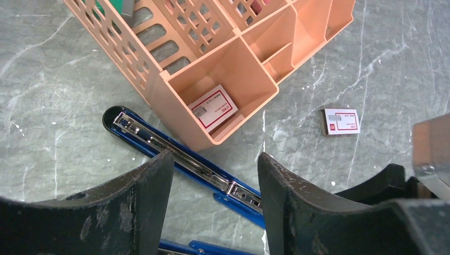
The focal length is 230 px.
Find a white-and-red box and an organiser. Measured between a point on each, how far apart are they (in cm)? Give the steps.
White-and-red box: pixel (213, 108), depth ≈ 25.8 cm
Organiser: pixel (197, 44), depth ≈ 25.8 cm
Gap in the image plane ≈ 7.4 cm
Depth gap = 25.8 - 25.8 = 0.0 cm
Distance = √(gap in the image plane² + depth gap²) = √(7.4² + 0.0²) = 7.4 cm
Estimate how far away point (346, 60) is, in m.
0.39
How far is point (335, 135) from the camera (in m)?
0.34
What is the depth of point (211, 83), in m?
0.28
